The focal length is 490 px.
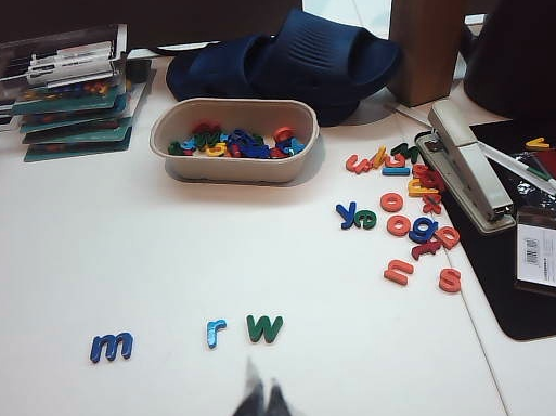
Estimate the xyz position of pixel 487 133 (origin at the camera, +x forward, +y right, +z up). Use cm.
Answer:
(58.9, 25.6, 9.1)

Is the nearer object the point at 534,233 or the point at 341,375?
the point at 341,375

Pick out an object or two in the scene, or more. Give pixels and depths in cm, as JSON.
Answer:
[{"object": "stapler", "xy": [467, 167], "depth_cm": 49.4}, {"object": "black kettle", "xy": [543, 26], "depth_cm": 53.8}]

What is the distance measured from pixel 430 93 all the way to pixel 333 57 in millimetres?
153

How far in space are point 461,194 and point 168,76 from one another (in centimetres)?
43.2

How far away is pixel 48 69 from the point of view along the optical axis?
65.6 centimetres

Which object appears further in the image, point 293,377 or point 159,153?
point 159,153

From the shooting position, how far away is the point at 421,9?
547 mm

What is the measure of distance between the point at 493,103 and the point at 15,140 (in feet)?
2.05

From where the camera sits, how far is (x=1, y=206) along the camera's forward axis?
590mm

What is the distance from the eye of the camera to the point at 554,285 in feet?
1.38

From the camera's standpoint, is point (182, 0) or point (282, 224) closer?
point (282, 224)

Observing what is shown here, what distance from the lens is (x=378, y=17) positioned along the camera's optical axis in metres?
0.82

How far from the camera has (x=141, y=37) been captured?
75.6 centimetres

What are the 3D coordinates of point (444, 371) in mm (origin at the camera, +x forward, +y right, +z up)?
(398, 137, -134)

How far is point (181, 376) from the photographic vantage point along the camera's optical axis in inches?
16.61

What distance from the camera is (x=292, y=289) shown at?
46.8 centimetres

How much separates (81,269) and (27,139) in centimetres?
23.6
